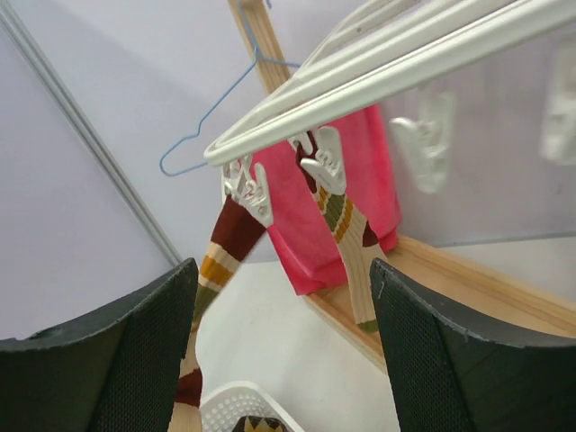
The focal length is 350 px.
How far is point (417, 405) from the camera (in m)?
0.096
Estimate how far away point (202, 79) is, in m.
0.718
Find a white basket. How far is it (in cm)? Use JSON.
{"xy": [237, 400], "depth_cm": 54.0}
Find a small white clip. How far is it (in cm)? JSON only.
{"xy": [250, 193], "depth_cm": 29.4}
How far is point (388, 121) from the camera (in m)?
0.643
